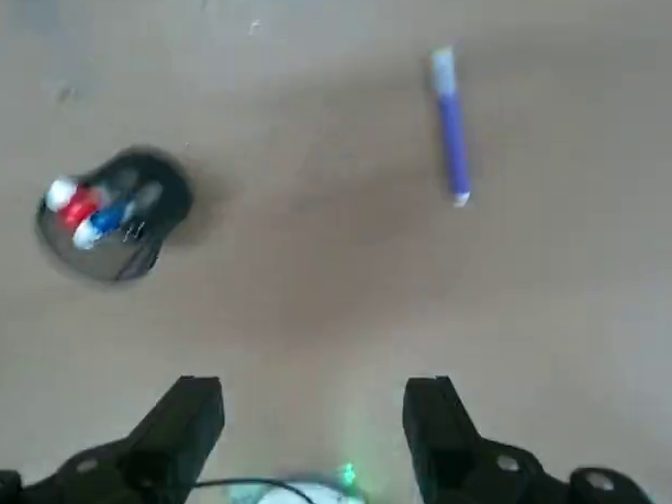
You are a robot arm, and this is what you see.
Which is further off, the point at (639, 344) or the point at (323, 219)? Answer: the point at (639, 344)
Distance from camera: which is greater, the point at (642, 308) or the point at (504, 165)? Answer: the point at (642, 308)
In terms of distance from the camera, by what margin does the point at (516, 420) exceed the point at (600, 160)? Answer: 16.8cm
